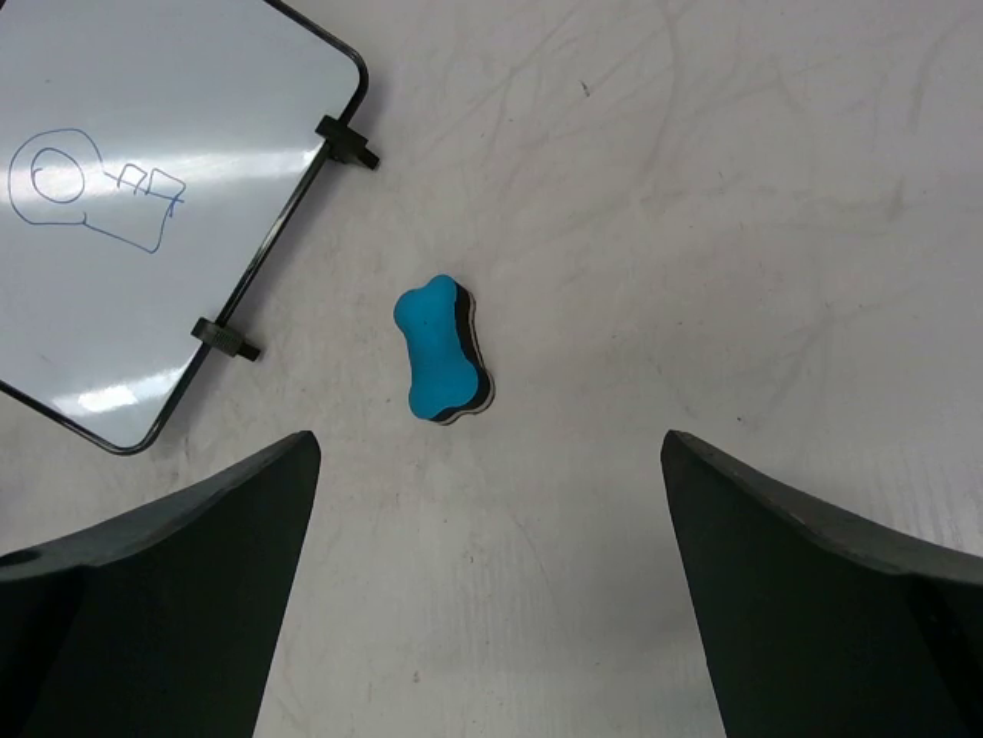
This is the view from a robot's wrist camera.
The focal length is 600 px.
### To get to the doodle in this view, which way must the blue eraser slide, left or right?
Left

### Quick check: is the end effector to the left of the whiteboard @ (162, 149)? Write 1 for yes and 0 for no.
0

### To drag the blue eraser across to the doodle, does it go up or down in the image?
Up

### Down or up: in the picture, where is the blue eraser compared with the whiteboard @ (162, 149)?
Down

